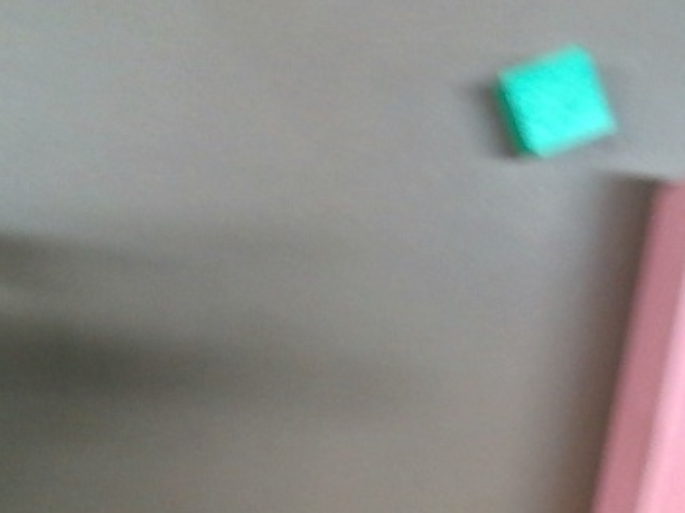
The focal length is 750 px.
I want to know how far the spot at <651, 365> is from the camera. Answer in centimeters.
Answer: 41.5 cm
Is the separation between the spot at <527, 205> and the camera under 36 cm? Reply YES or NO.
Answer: NO
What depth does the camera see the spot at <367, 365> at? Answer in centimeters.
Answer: 48.9 cm
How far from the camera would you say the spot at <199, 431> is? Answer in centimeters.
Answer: 50.1 cm
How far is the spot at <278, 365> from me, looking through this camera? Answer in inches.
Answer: 19.4 in
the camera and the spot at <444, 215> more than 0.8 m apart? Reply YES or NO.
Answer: NO
